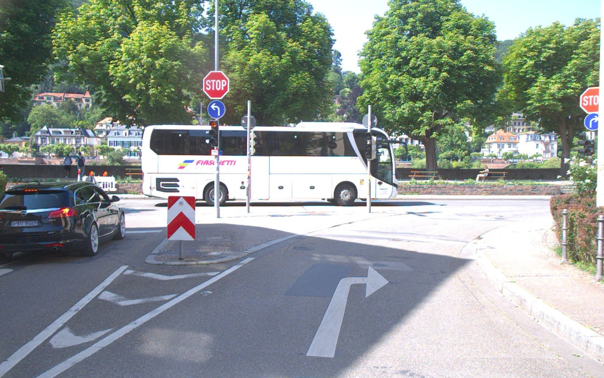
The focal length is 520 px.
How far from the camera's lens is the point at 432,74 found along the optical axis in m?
37.8

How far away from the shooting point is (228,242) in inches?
461

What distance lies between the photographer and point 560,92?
40.1 m

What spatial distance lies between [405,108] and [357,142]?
16314mm

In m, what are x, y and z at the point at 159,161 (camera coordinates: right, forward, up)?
(-6.39, 23.24, 1.15)

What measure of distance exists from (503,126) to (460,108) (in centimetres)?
457

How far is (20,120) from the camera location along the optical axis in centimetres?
3812

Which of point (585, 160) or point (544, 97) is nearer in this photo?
point (585, 160)

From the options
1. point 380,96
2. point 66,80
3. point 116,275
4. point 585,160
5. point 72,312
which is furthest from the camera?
point 380,96

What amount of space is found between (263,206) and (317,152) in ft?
11.4

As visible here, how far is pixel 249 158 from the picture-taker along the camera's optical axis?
20.1 metres

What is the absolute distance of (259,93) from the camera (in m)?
35.3

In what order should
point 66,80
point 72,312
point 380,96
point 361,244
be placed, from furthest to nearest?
point 380,96 > point 66,80 > point 361,244 > point 72,312

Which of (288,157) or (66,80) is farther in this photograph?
(66,80)

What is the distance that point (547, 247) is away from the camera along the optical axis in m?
10.9

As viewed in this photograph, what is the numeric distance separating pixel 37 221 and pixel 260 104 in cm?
3067

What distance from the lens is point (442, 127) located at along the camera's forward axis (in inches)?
1771

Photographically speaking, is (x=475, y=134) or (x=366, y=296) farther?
(x=475, y=134)

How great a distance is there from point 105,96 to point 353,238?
1120 inches

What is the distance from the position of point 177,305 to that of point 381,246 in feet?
22.2

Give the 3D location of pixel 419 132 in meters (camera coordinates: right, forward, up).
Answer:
(9.35, 41.24, 4.30)

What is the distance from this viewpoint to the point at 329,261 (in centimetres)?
984

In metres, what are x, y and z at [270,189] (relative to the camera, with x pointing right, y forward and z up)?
(-1.45, 24.02, -0.05)
